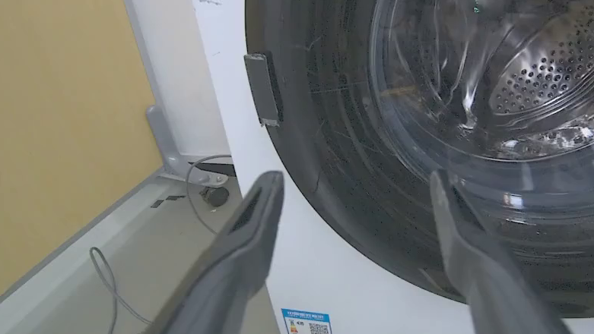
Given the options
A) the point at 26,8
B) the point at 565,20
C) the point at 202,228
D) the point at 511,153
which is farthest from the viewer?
the point at 202,228

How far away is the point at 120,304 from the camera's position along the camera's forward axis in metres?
0.801

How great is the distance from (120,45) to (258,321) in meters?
0.705

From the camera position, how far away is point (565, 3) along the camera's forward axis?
27.2 cm

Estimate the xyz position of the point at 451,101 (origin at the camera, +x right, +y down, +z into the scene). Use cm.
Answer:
(14.8, -6.4, 34.1)

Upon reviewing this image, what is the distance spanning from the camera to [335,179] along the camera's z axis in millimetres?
348

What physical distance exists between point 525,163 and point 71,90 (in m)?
0.874

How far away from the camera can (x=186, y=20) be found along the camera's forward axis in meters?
0.932

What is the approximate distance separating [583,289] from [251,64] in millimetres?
359

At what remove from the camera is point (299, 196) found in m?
0.404

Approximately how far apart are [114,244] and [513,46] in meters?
0.970

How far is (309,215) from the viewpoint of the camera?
414 millimetres

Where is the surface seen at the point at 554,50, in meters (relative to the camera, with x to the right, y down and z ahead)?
(0.228, -0.105, 0.294)

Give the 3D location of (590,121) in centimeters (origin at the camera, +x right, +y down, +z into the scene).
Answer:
(27.7, -4.4, 30.8)

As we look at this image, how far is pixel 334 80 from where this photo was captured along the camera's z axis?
316 mm

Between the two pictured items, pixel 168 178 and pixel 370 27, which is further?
pixel 168 178

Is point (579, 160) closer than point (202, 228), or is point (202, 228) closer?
point (579, 160)

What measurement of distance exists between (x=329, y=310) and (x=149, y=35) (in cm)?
82.0

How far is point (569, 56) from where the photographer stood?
0.960 ft

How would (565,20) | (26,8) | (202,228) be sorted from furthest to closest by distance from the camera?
(202,228), (26,8), (565,20)

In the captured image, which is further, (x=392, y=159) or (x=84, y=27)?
(x=84, y=27)

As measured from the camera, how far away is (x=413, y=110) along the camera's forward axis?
345mm

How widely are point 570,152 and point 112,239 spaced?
3.277ft
